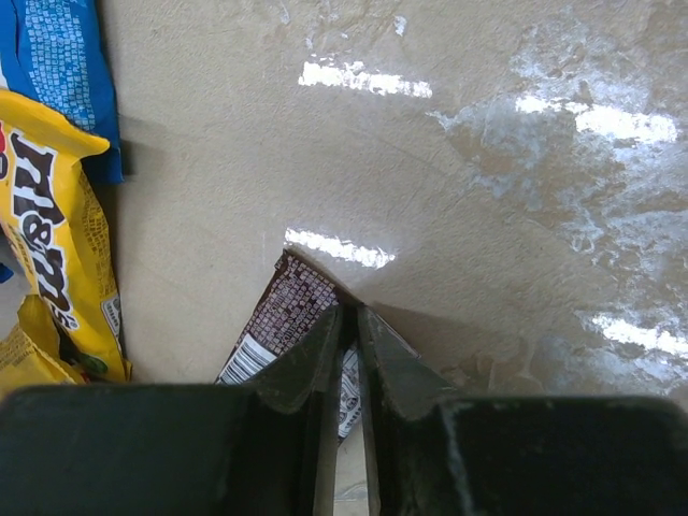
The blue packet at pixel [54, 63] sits 0.141 metres from the gripper's fingertips.
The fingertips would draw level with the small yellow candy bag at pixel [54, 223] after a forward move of 0.032 metres.
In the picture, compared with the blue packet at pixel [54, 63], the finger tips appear lower.
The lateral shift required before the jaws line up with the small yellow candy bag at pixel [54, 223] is 0.113 metres left.
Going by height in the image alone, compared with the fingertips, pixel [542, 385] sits lower.
